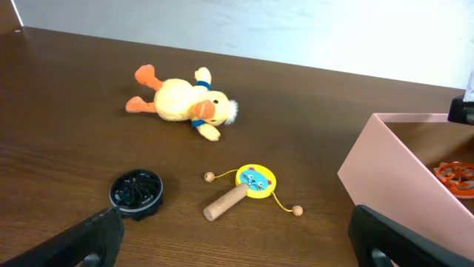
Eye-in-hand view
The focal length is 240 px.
### What vertical direction in the picture is the duck from the orange spoked wheel, up or down?
Options: down | up
up

### To bring the orange spoked wheel into line with the stationary gripper, toward which side of the picture should it be moved?
Options: right | left
left

### Would going 14cm forward take the gripper's fingertips beyond the orange spoked wheel?
Options: No | Yes
No

### Against the orange spoked wheel, is the duck positioned right or left in this shot?
Options: left | right
left

